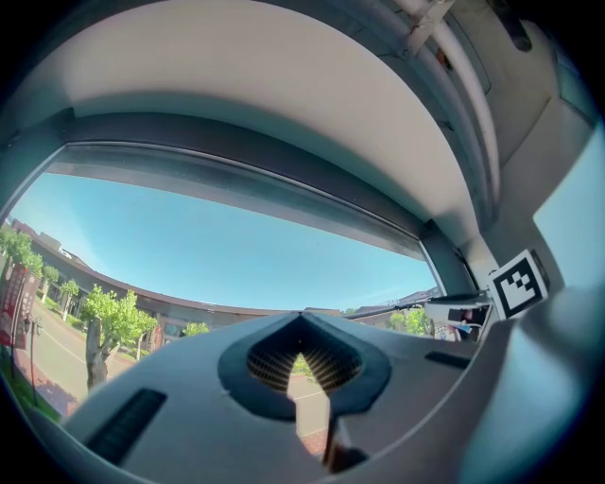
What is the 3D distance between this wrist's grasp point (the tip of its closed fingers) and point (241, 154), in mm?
365

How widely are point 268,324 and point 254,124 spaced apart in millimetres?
407

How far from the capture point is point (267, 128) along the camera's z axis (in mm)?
292

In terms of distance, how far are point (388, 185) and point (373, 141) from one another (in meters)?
0.188

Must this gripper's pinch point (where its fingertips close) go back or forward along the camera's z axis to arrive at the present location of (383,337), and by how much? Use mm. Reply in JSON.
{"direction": "back", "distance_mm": 49}

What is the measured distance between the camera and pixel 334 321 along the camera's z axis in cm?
8.4

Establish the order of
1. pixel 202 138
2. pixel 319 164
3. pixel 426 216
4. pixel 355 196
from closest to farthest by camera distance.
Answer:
pixel 202 138, pixel 319 164, pixel 355 196, pixel 426 216

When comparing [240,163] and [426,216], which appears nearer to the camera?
[240,163]

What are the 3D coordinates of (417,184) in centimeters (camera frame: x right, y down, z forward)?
(44.7, -22.3, 43.7)

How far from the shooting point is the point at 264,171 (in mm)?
336

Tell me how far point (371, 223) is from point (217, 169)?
1.826 feet

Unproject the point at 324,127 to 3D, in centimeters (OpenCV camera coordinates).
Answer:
(5.8, -29.1, 29.8)

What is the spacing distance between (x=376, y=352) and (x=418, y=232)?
0.816 m

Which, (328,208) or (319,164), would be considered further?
(328,208)

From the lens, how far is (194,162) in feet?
0.916

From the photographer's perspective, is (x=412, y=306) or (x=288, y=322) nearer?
(x=288, y=322)

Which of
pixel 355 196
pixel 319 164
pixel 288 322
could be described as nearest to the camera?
pixel 288 322

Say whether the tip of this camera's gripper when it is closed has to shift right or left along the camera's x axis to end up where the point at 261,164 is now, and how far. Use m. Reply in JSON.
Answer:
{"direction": "left", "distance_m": 0.109}

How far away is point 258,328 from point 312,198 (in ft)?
1.305

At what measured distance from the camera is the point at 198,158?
274 mm

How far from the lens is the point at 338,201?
437 mm

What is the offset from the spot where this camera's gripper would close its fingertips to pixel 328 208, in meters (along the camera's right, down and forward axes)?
(0.083, -0.168, 0.356)

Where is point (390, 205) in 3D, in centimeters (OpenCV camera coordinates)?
(36.0, -14.9, 50.9)

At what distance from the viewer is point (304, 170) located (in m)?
0.365

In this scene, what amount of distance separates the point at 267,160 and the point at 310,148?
0.121m

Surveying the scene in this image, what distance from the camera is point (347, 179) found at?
16.36 inches

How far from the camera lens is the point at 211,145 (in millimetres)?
269
